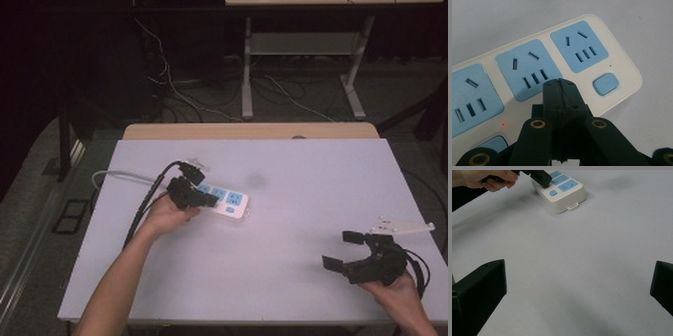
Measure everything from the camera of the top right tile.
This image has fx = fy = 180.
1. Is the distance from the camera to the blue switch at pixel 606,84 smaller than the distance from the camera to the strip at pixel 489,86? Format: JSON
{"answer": false}
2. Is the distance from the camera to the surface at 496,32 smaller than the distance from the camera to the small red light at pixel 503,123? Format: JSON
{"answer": false}
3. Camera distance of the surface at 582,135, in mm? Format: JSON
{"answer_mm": 77}
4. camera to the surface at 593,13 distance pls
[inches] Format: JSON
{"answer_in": 7.5}
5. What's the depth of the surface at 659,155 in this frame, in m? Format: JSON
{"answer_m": 0.062}
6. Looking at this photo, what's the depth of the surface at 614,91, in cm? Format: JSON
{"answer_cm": 13.0}
